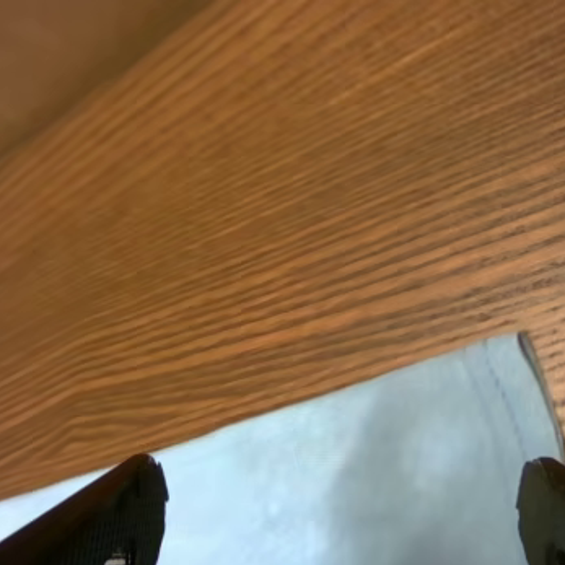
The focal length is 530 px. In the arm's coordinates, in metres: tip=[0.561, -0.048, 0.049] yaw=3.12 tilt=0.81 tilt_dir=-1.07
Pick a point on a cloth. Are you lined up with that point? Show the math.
Cloth: pixel (350, 490)
Where the gripper would land, going straight down: (434, 466)
Gap right in the picture: about -0.026 m
Gap up in the picture: about -0.008 m
Picture right, in the arm's axes = (cos(yaw), sin(yaw)) = (cos(3.12), sin(3.12)) = (-1.000, 0.022)
Picture up, in the arm's axes = (-sin(yaw), cos(yaw)) = (-0.022, -1.000)
Move = gap right * picture right + gap up * picture up = -0.026 * (-1.000, 0.022) + (-0.008) * (-0.022, -1.000) = (0.026, 0.007) m
Goal = tip + move = (0.561, -0.048) + (0.026, 0.007) = (0.587, -0.041) m
Distance to move = sqrt(0.026^2 + 0.007^2) = 0.027 m
Lined up (within 0.02 m)? 0.027 >= 0.02, so no
